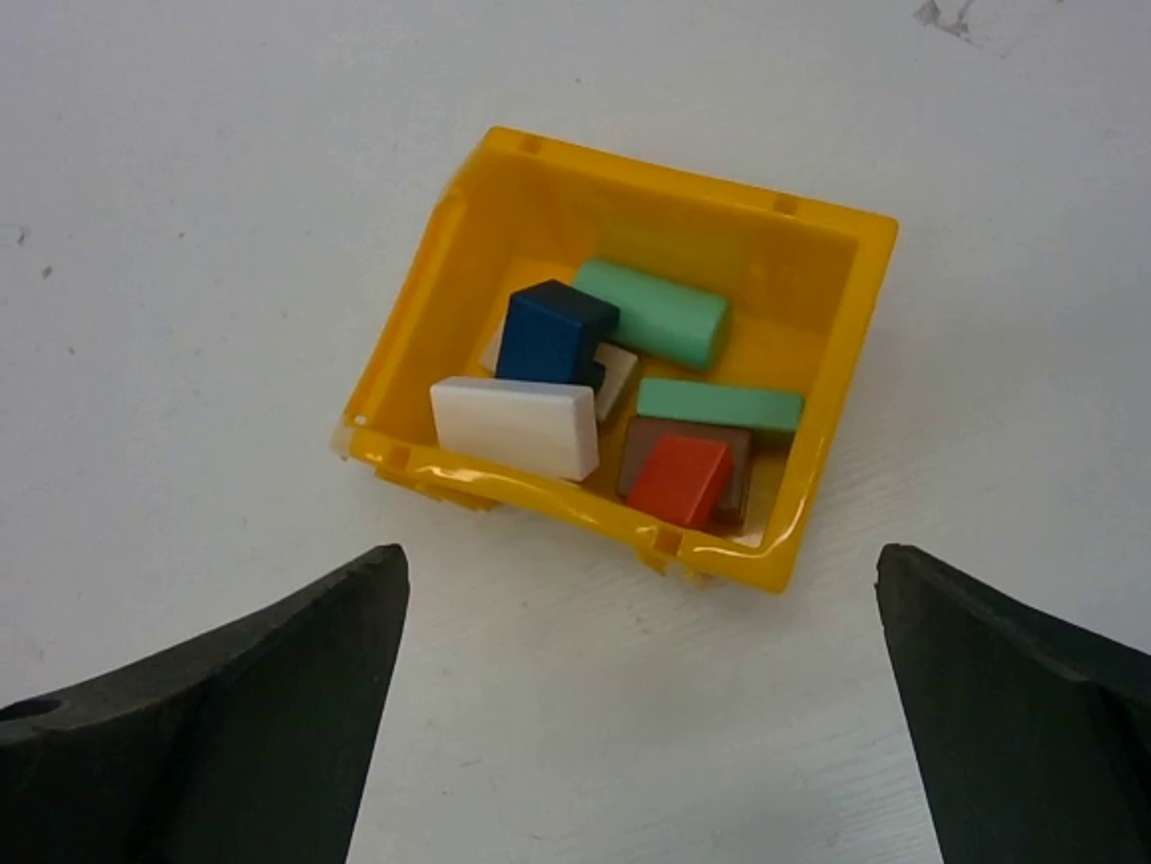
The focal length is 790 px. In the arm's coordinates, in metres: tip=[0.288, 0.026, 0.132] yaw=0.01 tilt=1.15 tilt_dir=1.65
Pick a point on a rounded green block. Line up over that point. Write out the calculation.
Rounded green block: pixel (654, 307)
Spot straight below the gripper: (713, 606)
Offset right in the image ≈ -0.016 m
Offset up in the image ≈ 0.104 m
Image right, in the arm's axes = (cos(yaw), sin(yaw)) = (cos(0.01), sin(0.01)) = (1.000, 0.010)
Image up, in the arm's axes = (-sin(yaw), cos(yaw)) = (-0.010, 1.000)
Move = offset right * image right + offset up * image up = -0.016 * (1.000, 0.010) + 0.104 * (-0.010, 1.000) = (-0.017, 0.104) m
New position = tip + move = (0.288, 0.026) + (-0.017, 0.104) = (0.271, 0.130) m
Length of the move = sqrt((-0.017)^2 + 0.104^2) = 0.105 m
Already lined up (within 0.02 m)? 0.105 >= 0.02, so no
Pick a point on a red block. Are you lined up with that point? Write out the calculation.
Red block: pixel (684, 478)
Spot straight below the gripper: (713, 606)
Offset right in the image ≈ -0.005 m
Offset up in the image ≈ 0.036 m
Image right, in the arm's axes = (cos(yaw), sin(yaw)) = (cos(0.01), sin(0.01)) = (1.000, 0.010)
Image up, in the arm's axes = (-sin(yaw), cos(yaw)) = (-0.010, 1.000)
Move = offset right * image right + offset up * image up = -0.005 * (1.000, 0.010) + 0.036 * (-0.010, 1.000) = (-0.005, 0.036) m
New position = tip + move = (0.288, 0.026) + (-0.005, 0.036) = (0.283, 0.062) m
Length of the move = sqrt((-0.005)^2 + 0.036^2) = 0.036 m
Lined up (within 0.02 m)? 0.036 >= 0.02, so no
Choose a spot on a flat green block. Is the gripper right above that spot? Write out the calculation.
Flat green block: pixel (717, 403)
Spot straight below the gripper: (713, 606)
Offset right in the image ≈ 0.006 m
Offset up in the image ≈ 0.065 m
Image right, in the arm's axes = (cos(yaw), sin(yaw)) = (cos(0.01), sin(0.01)) = (1.000, 0.010)
Image up, in the arm's axes = (-sin(yaw), cos(yaw)) = (-0.010, 1.000)
Move = offset right * image right + offset up * image up = 0.006 * (1.000, 0.010) + 0.065 * (-0.010, 1.000) = (0.005, 0.065) m
New position = tip + move = (0.288, 0.026) + (0.005, 0.065) = (0.293, 0.091) m
Length of the move = sqrt(0.005^2 + 0.065^2) = 0.065 m
Lined up (within 0.02 m)? 0.065 >= 0.02, so no
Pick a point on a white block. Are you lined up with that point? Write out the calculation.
White block: pixel (518, 427)
Spot straight below the gripper: (713, 606)
Offset right in the image ≈ -0.057 m
Offset up in the image ≈ 0.055 m
Image right, in the arm's axes = (cos(yaw), sin(yaw)) = (cos(0.01), sin(0.01)) = (1.000, 0.010)
Image up, in the arm's axes = (-sin(yaw), cos(yaw)) = (-0.010, 1.000)
Move = offset right * image right + offset up * image up = -0.057 * (1.000, 0.010) + 0.055 * (-0.010, 1.000) = (-0.058, 0.054) m
New position = tip + move = (0.288, 0.026) + (-0.058, 0.054) = (0.230, 0.080) m
Length of the move = sqrt((-0.058)^2 + 0.054^2) = 0.079 m
Lined up (within 0.02 m)? 0.079 >= 0.02, so no
